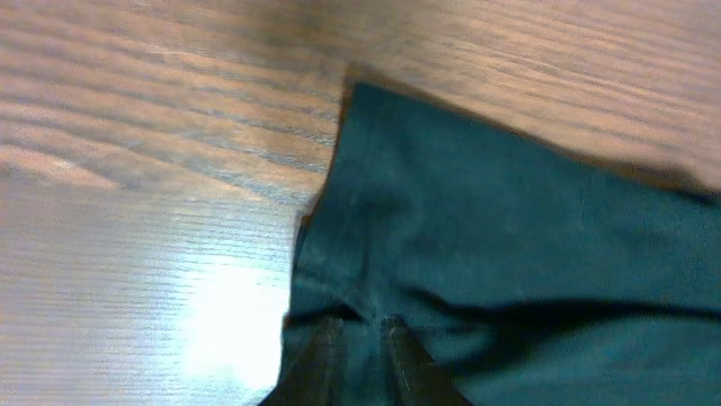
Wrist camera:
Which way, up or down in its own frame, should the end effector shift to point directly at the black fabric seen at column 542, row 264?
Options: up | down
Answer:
down
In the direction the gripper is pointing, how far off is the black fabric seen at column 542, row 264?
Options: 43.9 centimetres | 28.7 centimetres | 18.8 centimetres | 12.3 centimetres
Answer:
12.3 centimetres
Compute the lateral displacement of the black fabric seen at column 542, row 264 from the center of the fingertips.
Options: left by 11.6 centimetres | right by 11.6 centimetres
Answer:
right by 11.6 centimetres
